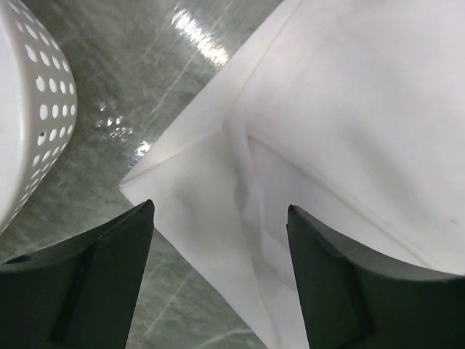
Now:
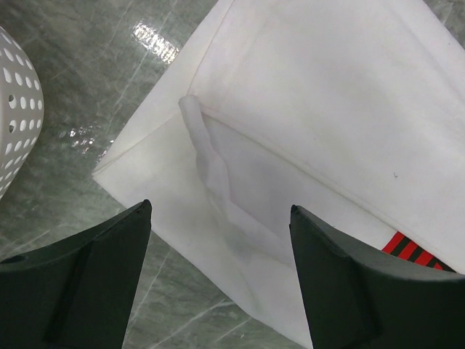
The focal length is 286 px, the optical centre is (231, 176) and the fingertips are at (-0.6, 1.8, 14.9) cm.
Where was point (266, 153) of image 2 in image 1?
[311, 184]
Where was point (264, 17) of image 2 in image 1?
[326, 31]
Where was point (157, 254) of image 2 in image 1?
[179, 272]
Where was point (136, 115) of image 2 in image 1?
[173, 127]
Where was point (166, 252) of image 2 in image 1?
[187, 272]
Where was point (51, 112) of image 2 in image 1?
[84, 115]
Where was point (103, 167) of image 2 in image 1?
[133, 179]
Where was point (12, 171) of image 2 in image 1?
[39, 177]
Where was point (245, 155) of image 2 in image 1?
[288, 184]
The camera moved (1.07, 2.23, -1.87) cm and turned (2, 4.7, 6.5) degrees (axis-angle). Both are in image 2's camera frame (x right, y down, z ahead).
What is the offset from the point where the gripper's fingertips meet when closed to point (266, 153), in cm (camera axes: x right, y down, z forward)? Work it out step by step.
Match in image 1: (311, 184)
Lens distortion: small
Without the rotation = (311, 184) rotated by (-2, -4.7, -6.5) degrees = (287, 186)
Shift in y = 186 - 153 = 33 px
Pixels from centre = 186 - 176 = 10 px
Depth = (focal length * move down - pixels from centre * move ahead) / shift = (286 * 2.23 - 10 * (-1.87)) / 33 = (637.78 - (-18.7)) / 33 = 656.48 / 33 = 19.9 cm
Right of the camera = (x - centre x) * depth / focal length = (266 - 231) * 19.9 / 286 = 2.4 cm
Down from the camera = (y - centre y) * depth / focal length = (153 - 176) * 19.9 / 286 = -1.6 cm
Offset = (right, down, depth) - fingertips = (2.4, -1.6, 19.9) - (-0.6, 1.8, 14.9) = (3.0, -3.4, 5.0) cm
Would closing now pinch that exact spot? no
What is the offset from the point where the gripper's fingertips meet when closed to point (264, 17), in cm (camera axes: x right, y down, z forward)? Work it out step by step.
Match in image 1: (326, 31)
Lens distortion: too large to triangulate
Depth by eye ~ 18.6 cm
Right of the camera ~ 2.2 cm
Down from the camera ~ -10.5 cm
Offset = (right, down, depth) - fingertips = (2.2, -10.5, 18.6) - (-0.6, 1.8, 14.9) = (2.8, -12.3, 3.7) cm
Would closing now pinch that exact spot? no
